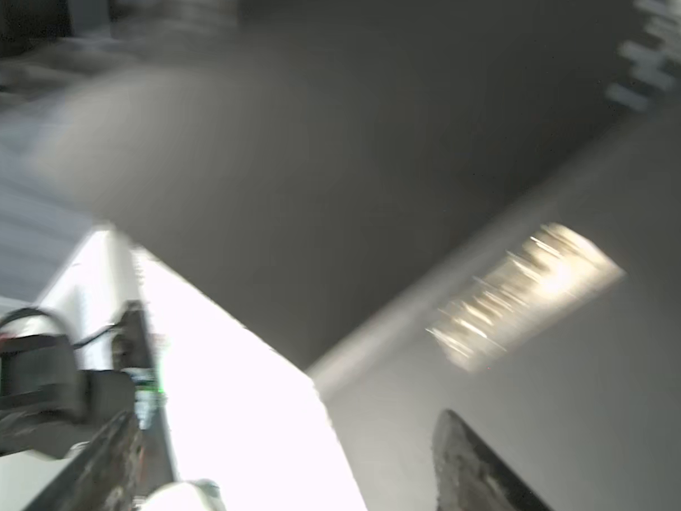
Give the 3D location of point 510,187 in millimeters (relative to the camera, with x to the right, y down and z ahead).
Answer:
(111, -44, 267)

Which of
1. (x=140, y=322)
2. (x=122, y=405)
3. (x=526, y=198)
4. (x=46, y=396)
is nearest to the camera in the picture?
(x=526, y=198)

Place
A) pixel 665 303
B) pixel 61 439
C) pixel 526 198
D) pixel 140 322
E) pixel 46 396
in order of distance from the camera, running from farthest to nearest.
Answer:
pixel 140 322 → pixel 61 439 → pixel 46 396 → pixel 526 198 → pixel 665 303

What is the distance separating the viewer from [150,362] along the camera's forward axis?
40.9cm

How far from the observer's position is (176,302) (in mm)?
414

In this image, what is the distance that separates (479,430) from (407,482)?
55mm

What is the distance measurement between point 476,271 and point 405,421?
0.338ft

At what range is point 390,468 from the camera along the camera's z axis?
0.865ft

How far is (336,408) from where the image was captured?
0.954 ft

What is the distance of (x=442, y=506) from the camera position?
100mm

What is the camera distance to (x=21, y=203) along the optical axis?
0.482m

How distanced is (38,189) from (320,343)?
1.562 ft

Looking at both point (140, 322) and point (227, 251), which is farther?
point (140, 322)

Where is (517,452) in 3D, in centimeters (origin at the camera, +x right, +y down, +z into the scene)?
(9.5, 10.0, 23.4)

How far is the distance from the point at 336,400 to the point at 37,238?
54.2 centimetres

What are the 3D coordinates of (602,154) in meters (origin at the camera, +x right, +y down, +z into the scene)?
(0.155, -0.059, 0.247)

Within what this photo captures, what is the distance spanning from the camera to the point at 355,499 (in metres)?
0.270

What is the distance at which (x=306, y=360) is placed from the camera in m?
0.311

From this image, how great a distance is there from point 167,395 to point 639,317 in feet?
1.262

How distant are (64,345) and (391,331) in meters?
0.296

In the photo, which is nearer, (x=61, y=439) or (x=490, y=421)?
(x=490, y=421)

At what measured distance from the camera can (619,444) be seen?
0.708 ft

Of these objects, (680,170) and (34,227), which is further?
(34,227)
